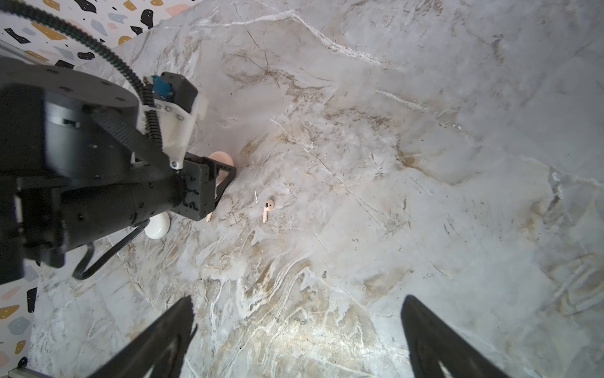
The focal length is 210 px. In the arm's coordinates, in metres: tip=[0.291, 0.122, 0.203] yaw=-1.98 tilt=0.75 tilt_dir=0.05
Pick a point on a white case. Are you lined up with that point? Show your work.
White case: pixel (158, 225)
Where the gripper would land if it went straight down: (353, 257)
Gap right in the picture ≈ -0.326 m
Gap up in the picture ≈ 0.042 m
Picture right, in the arm's axes = (cos(yaw), sin(yaw)) = (cos(-1.98), sin(-1.98)) = (-0.398, -0.917)
Picture up, in the arm's axes = (-sin(yaw), cos(yaw)) = (0.917, -0.398)
Move = gap right × picture right + gap up × picture up = -0.326 × (-0.398, -0.917) + 0.042 × (0.917, -0.398) = (0.168, 0.282) m
Goal = tip + move = (0.291, 0.122) + (0.168, 0.282) = (0.459, 0.404) m
Distance to move = √(0.168² + 0.282²) = 0.328 m
Lined up (within 0.02 m)? 0.328 ≥ 0.02, so no
